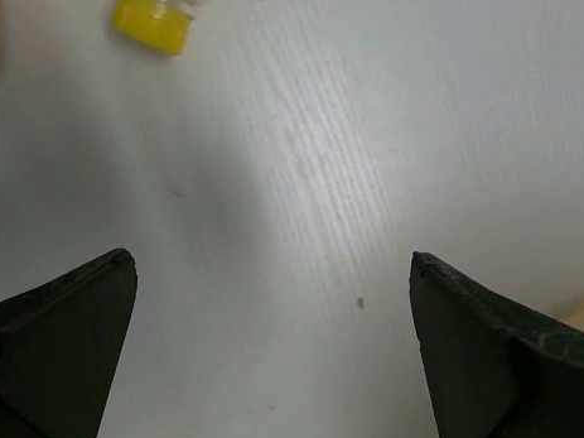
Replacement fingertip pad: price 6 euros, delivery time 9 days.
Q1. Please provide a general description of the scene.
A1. The photograph looks onto a pale grey surface with a few small brownish specks, and two dark gripper fingers extend in from the lower corners. A small, bright yellow object lies near the top left, partly cut off by the edge of the frame. A tan object is partly visible at the right edge.

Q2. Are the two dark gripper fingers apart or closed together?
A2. The two dark fingers are apart, with a wide gap between them.

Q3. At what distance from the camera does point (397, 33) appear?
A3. 26 centimetres

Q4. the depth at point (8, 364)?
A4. 8 centimetres

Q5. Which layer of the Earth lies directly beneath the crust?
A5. The mantle lies directly beneath the Earth's crust.

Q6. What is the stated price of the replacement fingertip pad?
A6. The stated price of the replacement fingertip pad is 6 euros.

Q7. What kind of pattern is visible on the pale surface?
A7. Faint, streaky wood-like grain

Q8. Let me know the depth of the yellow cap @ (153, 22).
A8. 20 centimetres

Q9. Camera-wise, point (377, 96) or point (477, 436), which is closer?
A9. point (477, 436)

